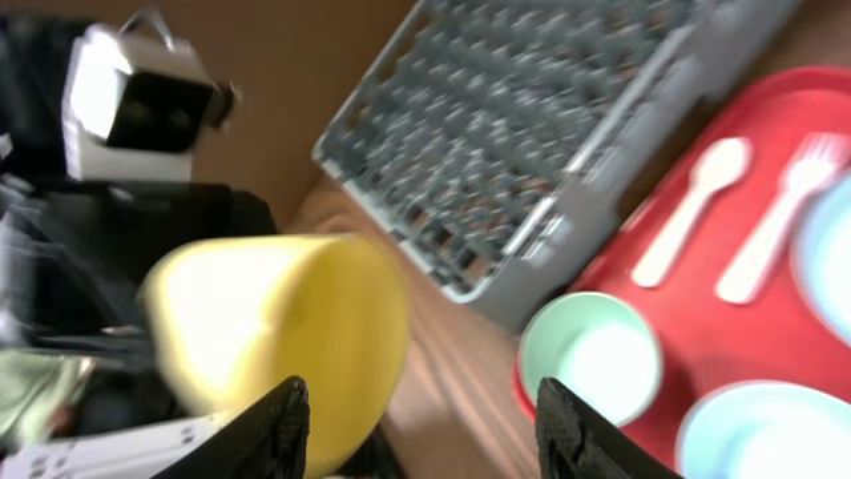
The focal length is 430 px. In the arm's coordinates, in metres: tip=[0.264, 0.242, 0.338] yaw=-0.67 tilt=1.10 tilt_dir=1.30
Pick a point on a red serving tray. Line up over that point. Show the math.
Red serving tray: at (763, 339)
Where the gripper would land: (696, 468)
Offset right in the picture ≈ 0.073 m
Offset up in the picture ≈ 0.087 m
Picture right, in the arm's axes = (cos(yaw), sin(yaw)) = (cos(-0.67), sin(-0.67)) = (0.784, -0.621)
Picture up, in the arm's axes = (-sin(yaw), cos(yaw)) = (0.621, 0.784)
Move = offset right · picture right + offset up · picture up = 0.073 · (0.784, -0.621) + 0.087 · (0.621, 0.784) = (0.111, 0.023) m
Target = tip + move = (0.264, 0.242) + (0.111, 0.023) = (0.375, 0.265) m
Length of the move = √(0.111² + 0.023²) = 0.113 m
Lined up before moving (within 0.02 m)? 0.113 ≥ 0.02, so no
